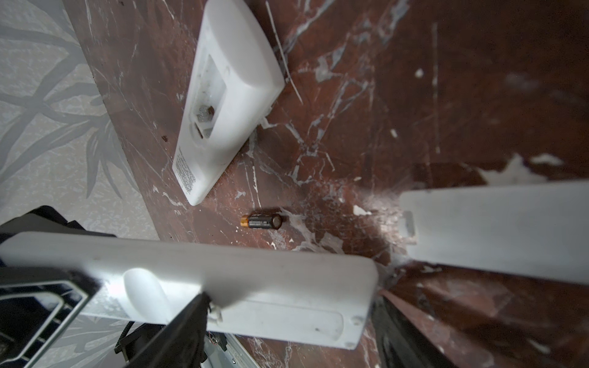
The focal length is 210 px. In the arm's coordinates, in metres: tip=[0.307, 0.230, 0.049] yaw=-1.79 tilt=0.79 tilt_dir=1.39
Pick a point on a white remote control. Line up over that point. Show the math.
White remote control: pixel (255, 280)
Where the gripper would land: (284, 304)
Error right in the image ~ -0.011 m
Error up in the image ~ 0.012 m
Image right, in the arm's axes = (cos(yaw), sin(yaw)) = (cos(-1.79), sin(-1.79)) = (-0.217, -0.976)
Image up, in the arm's axes = (-sin(yaw), cos(yaw)) = (0.976, -0.217)
Move = error right * image right + error up * image up = -0.011 * (-0.217, -0.976) + 0.012 * (0.976, -0.217) = (0.014, 0.008) m
Target = tip + move = (0.307, 0.230) + (0.014, 0.008) = (0.321, 0.238) m
Distance to move = sqrt(0.014**2 + 0.008**2) = 0.016 m
Already lined up (within 0.02 m)? 0.016 < 0.02, so yes
